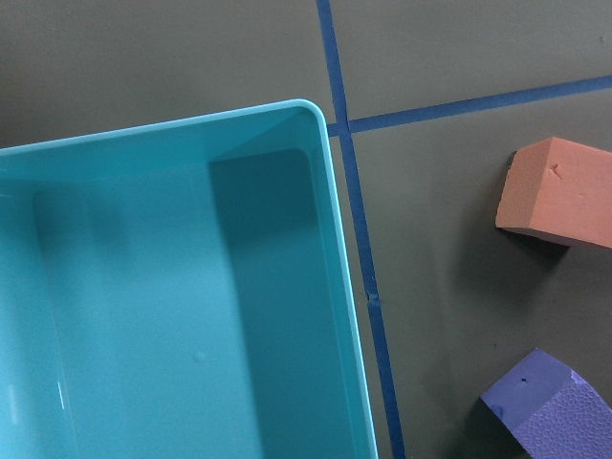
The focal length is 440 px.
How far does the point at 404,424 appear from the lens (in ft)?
1.144

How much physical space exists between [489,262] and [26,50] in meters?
0.393

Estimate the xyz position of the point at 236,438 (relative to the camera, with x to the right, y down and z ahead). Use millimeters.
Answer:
(-54, 161, 347)

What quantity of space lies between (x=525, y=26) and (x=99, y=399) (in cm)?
43.5

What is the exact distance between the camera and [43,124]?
343mm

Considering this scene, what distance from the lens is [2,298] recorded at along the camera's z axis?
1.012 feet

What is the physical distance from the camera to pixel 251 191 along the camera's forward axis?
341mm

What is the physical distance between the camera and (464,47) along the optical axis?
337mm

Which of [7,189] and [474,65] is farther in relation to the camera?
[474,65]

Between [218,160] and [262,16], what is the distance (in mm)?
114

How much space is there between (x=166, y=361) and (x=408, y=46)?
0.305 m

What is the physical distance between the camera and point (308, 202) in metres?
0.341

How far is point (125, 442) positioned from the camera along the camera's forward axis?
348 mm

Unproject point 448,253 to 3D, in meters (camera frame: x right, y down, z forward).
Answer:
(0.110, 0.017, 0.343)

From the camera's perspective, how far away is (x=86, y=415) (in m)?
0.347

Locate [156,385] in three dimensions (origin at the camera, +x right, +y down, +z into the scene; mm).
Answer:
(-117, 120, 346)

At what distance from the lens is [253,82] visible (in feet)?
1.116

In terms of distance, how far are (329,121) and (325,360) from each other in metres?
0.184

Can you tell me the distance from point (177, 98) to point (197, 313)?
0.543 ft

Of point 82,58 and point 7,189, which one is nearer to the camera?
point 7,189
